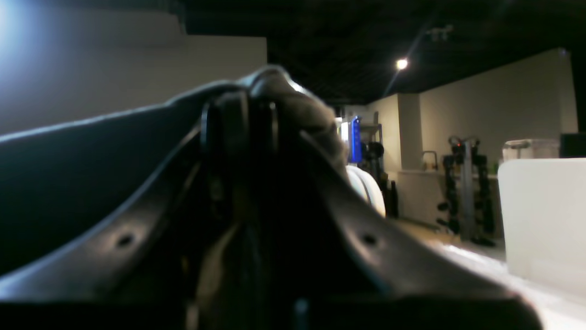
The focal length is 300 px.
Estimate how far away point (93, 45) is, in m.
3.554
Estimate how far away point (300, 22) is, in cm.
397.4
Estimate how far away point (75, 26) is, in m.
3.405
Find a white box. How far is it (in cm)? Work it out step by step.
Pixel: (548, 219)
Opposite edges: (549, 158), (549, 286)
Size in the image = 286 - 158 = 128 px
Actual size ≈ 45.7 cm
Distance = focal length × actual size / size in the image = 300 × 45.7 / 128 = 107.1 cm
